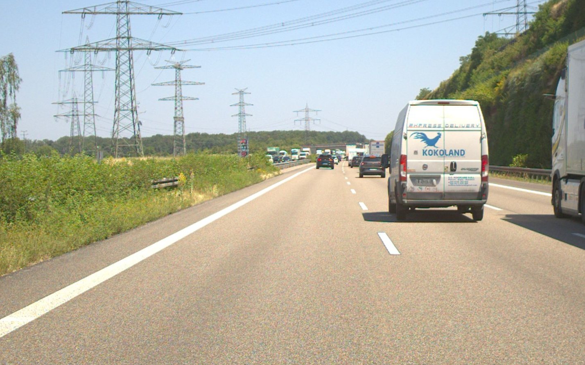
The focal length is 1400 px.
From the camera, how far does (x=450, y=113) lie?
30.1 meters

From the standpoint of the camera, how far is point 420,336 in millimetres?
11803

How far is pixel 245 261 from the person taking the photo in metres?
19.6

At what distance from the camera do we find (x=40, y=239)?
20272mm

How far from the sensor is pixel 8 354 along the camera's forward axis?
1050cm

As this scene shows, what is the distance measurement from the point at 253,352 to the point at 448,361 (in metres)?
1.50

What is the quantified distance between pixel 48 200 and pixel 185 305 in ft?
39.8

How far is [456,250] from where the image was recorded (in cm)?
2216

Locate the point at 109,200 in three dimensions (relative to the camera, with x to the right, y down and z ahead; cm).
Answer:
(-396, 39, 3040)

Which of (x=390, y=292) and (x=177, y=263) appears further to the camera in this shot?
(x=177, y=263)

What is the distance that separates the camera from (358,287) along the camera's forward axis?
15936 mm

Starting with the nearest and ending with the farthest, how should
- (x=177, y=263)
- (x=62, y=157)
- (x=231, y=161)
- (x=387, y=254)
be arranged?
1. (x=177, y=263)
2. (x=387, y=254)
3. (x=62, y=157)
4. (x=231, y=161)

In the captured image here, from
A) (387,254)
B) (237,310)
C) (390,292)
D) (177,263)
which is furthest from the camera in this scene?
(387,254)

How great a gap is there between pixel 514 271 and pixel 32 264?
637 centimetres

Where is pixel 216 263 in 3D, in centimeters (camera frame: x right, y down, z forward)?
(-106, 113, 1960)

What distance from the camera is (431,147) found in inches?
1180

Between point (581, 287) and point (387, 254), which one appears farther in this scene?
point (387, 254)

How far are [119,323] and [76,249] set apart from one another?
9239mm

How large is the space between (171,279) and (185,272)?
68 cm

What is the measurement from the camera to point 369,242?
79.1 ft

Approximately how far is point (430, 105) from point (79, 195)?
7747 mm

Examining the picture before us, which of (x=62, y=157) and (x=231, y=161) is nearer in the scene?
(x=62, y=157)

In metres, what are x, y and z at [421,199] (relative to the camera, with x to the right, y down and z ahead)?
(2.76, 0.35, 29.86)
